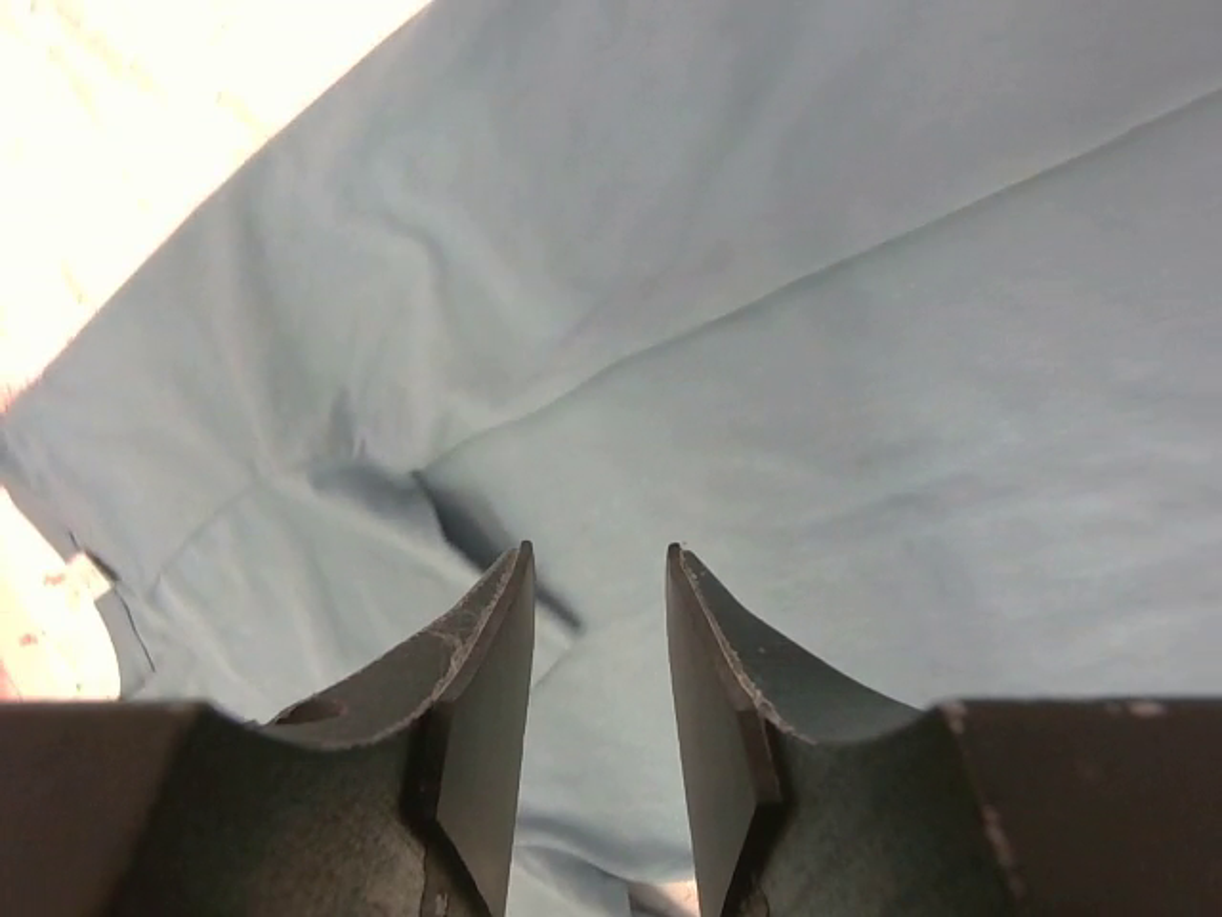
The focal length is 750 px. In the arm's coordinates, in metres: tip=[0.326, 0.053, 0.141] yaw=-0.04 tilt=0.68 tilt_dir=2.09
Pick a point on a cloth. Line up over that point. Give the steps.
Cloth: at (825, 295)
Spot straight below the gripper: (746, 419)
Error right in the picture ≈ 0.024 m
Error up in the picture ≈ 0.043 m
Picture right, in the arm's axes = (cos(yaw), sin(yaw)) = (cos(-0.04), sin(-0.04)) = (0.999, -0.040)
Picture up, in the arm's axes = (-sin(yaw), cos(yaw)) = (0.040, 0.999)
Move = error right * picture right + error up * picture up = 0.024 * (0.999, -0.040) + 0.043 * (0.040, 0.999) = (0.026, 0.042) m
Goal = tip + move = (0.326, 0.053) + (0.026, 0.042) = (0.352, 0.095) m
Length of the move = sqrt(0.026^2 + 0.042^2) = 0.049 m
Lined up to begin with (within 0.02 m)? 0.049 >= 0.02, so no
